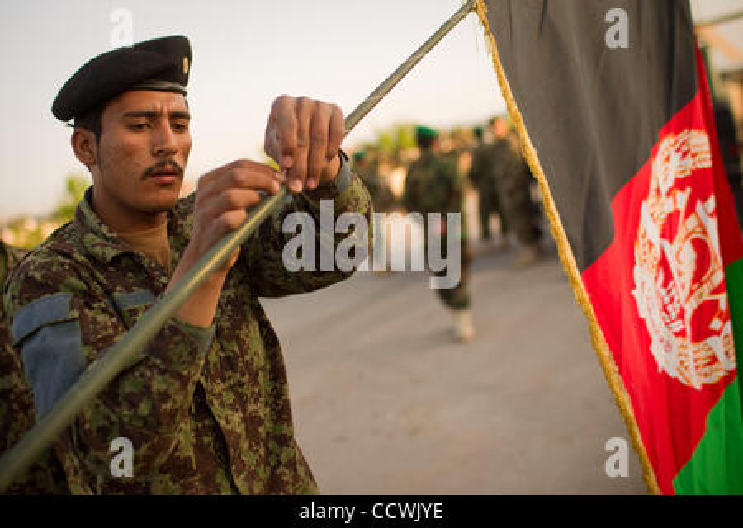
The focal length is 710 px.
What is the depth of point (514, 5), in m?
1.274
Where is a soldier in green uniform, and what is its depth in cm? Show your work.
Position in the image: (144, 254)
Endpoints: (170, 492), (180, 37)
Size in pixels = sqrt((180 - 170)^2 + (492 - 37)^2) = 455 px
Actual size: about 76.2 cm
Depth = focal length * actual size / size in pixels = 710 * 76.2 / 455 = 118.9 cm
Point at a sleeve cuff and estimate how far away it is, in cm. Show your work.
Position in the image: (197, 334)
Endpoints: (170, 319), (210, 344)
Size in pixels = sqrt((210 - 170)^2 + (344 - 319)^2) = 47 px
Actual size: about 6.7 cm
Depth = focal length * actual size / size in pixels = 710 * 6.7 / 47 = 101.2 cm
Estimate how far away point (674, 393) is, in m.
1.427
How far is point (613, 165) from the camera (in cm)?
140.0
